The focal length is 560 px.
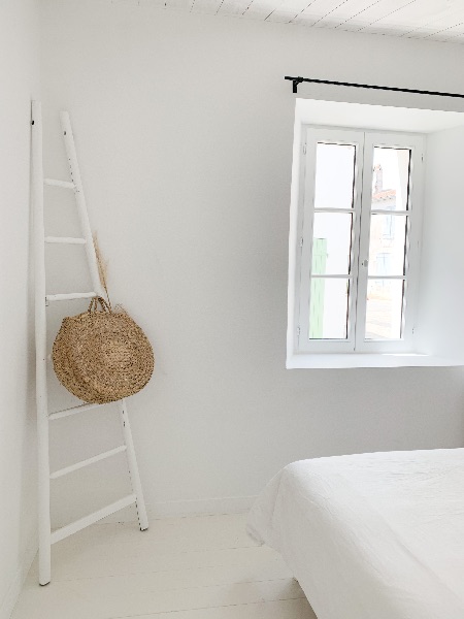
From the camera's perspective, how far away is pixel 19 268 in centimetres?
225

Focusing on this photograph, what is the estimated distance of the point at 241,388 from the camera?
9.57 feet

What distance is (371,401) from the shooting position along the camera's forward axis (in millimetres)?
3086

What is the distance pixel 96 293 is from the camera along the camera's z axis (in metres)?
2.61

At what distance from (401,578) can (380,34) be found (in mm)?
2572

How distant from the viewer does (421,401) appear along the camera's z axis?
3158mm

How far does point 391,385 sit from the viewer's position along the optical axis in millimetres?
3109

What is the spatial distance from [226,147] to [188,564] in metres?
1.95

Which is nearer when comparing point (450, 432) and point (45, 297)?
point (45, 297)

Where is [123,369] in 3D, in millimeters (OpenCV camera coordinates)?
(-470, 261, 2434)

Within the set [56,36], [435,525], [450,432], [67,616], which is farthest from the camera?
[450,432]

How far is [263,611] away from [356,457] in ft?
2.23

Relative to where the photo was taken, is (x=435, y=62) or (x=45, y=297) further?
(x=435, y=62)

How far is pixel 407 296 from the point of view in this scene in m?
3.52

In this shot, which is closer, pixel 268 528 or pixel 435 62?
pixel 268 528

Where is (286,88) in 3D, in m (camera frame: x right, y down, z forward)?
(0.27, -1.11, 2.82)

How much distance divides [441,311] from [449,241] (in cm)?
42

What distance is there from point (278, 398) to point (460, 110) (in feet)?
6.01

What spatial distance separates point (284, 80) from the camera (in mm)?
2811

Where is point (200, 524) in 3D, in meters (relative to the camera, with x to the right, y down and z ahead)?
(-0.16, 1.07, 2.81)

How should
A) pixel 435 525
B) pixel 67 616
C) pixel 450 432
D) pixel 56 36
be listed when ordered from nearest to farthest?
pixel 435 525 → pixel 67 616 → pixel 56 36 → pixel 450 432

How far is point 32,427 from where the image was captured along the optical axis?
255cm

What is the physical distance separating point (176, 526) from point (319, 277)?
159 centimetres
